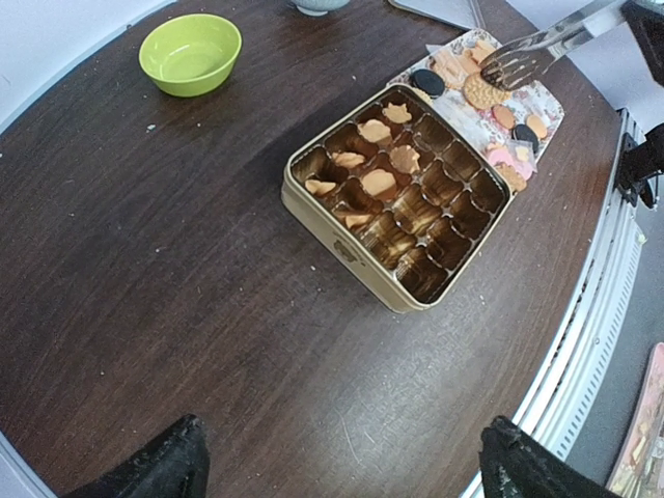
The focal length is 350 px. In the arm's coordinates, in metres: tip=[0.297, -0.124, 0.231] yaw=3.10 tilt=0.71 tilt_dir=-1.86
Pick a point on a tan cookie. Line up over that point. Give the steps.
Tan cookie: at (397, 114)
Spot straight below the gripper: (292, 379)
Gap right in the image ≈ 0.098 m
Gap up in the image ≈ 0.270 m
Image right, in the arm's axes = (cos(yaw), sin(yaw)) = (cos(3.10), sin(3.10)) = (-0.999, 0.042)
Image up, in the arm's axes = (-sin(yaw), cos(yaw)) = (-0.042, -0.999)
Move = gap right × image right + gap up × image up = 0.098 × (-0.999, 0.042) + 0.270 × (-0.042, -0.999) = (-0.109, -0.266) m
Target = tip + move = (0.297, -0.124) + (-0.109, -0.266) = (0.188, -0.390) m
Distance to move = √((-0.109)² + (-0.266)²) = 0.287 m
Lined up before moving (within 0.02 m)? 0.287 ≥ 0.02, so no
